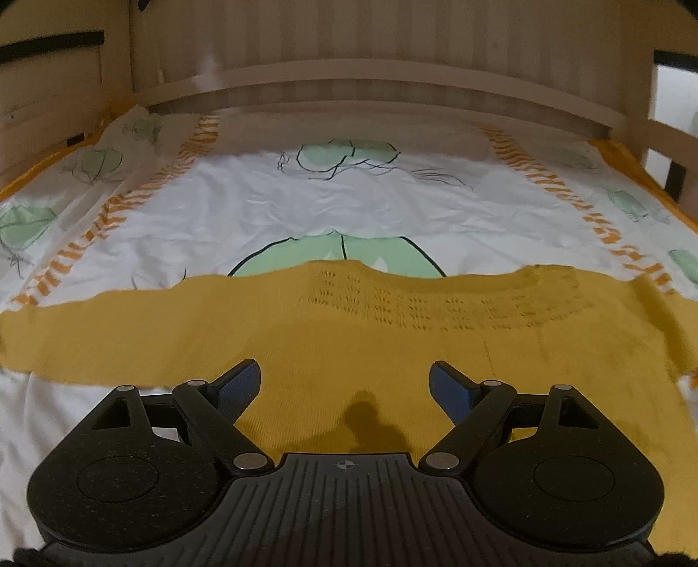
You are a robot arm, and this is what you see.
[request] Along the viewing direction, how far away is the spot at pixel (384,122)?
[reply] 747 mm.
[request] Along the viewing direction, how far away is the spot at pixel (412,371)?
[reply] 200 mm.
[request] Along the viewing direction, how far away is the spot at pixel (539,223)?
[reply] 363 mm.
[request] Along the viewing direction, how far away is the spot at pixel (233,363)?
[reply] 207 mm.
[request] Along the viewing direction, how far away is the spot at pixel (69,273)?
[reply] 300 mm.
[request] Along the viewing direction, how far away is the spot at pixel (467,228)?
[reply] 348 mm.
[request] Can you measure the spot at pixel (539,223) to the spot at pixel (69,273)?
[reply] 612 mm.
